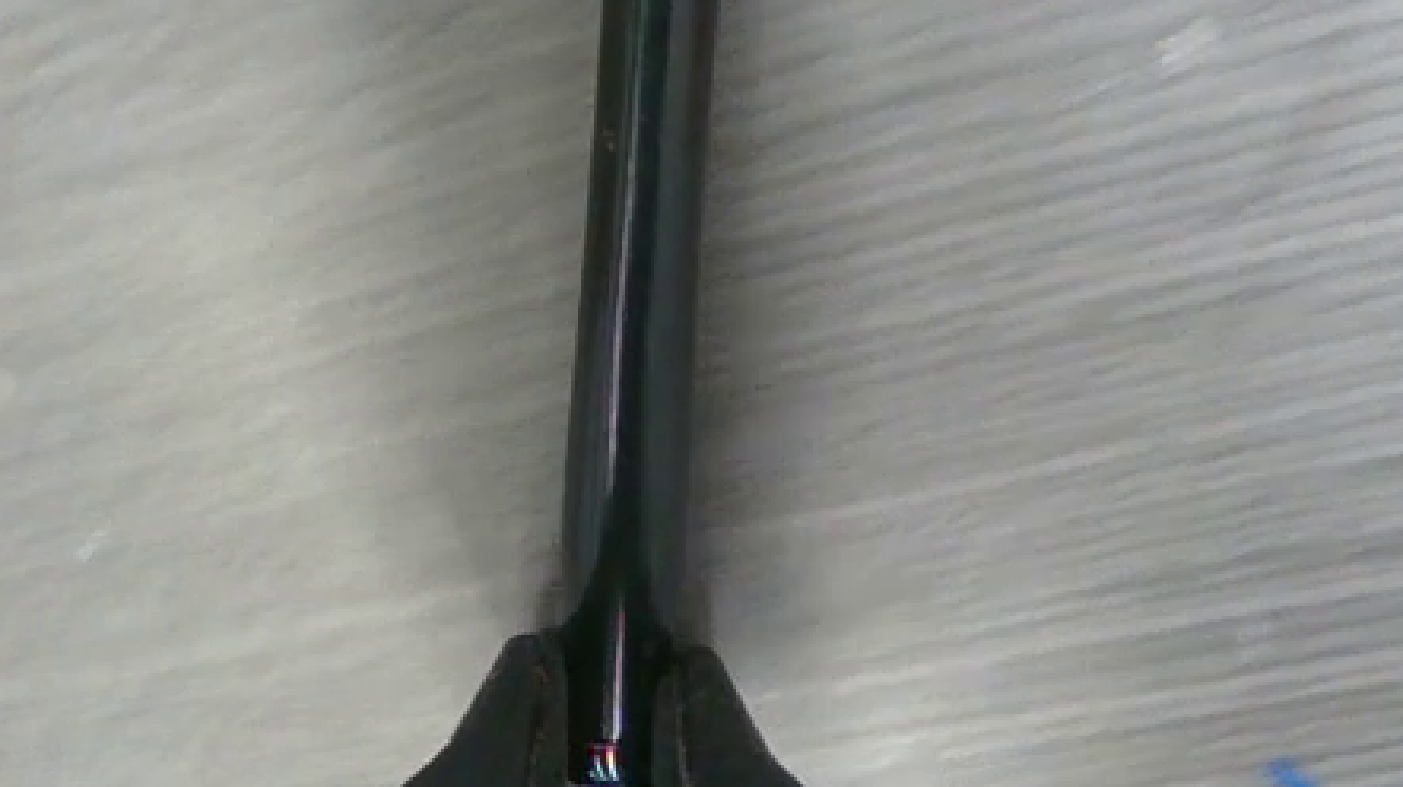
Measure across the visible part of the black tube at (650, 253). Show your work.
True span ≈ 1.0 cm
Edges: (585, 249), (696, 256)
Apparent span = √((696 - 585)² + (256 - 249)²) = 111 px
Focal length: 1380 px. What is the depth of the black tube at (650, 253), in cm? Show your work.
Distance = focal length × true span / apparent span = 1380 × 1.0 / 111 = 12.4 cm
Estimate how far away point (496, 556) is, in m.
0.147
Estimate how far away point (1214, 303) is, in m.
0.123
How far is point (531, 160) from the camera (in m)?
0.122
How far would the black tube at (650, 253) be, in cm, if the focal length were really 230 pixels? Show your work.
Distance = focal length × true span / apparent span = 230 × 1.0 / 111 = 2.1 cm
